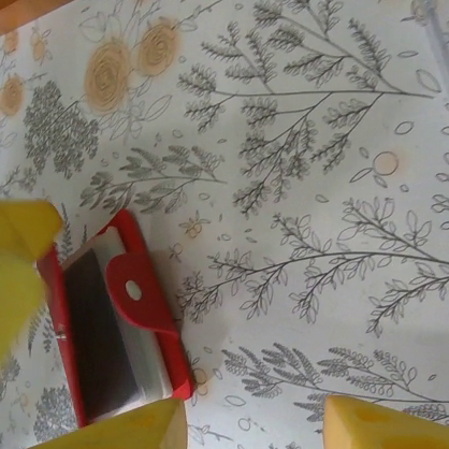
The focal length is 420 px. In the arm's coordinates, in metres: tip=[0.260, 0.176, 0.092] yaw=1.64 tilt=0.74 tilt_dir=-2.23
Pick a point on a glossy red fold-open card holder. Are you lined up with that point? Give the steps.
Glossy red fold-open card holder: at (133, 289)
Spot straight below the gripper: (373, 353)
Offset right in the image ≈ -0.107 m
Offset up in the image ≈ 0.024 m
Image right, in the arm's axes = (cos(yaw), sin(yaw)) = (cos(1.64), sin(1.64)) = (-0.069, 0.998)
Image up, in the arm's axes = (-sin(yaw), cos(yaw)) = (-0.998, -0.069)
Move = offset right × image right + offset up × image up = -0.107 × (-0.069, 0.998) + 0.024 × (-0.998, -0.069) = (-0.017, -0.108) m
Target = tip + move = (0.260, 0.176) + (-0.017, -0.108) = (0.243, 0.068) m
Length of the move = √((-0.017)² + (-0.108)²) = 0.109 m
Lined up (within 0.02 m)? 0.109 ≥ 0.02, so no
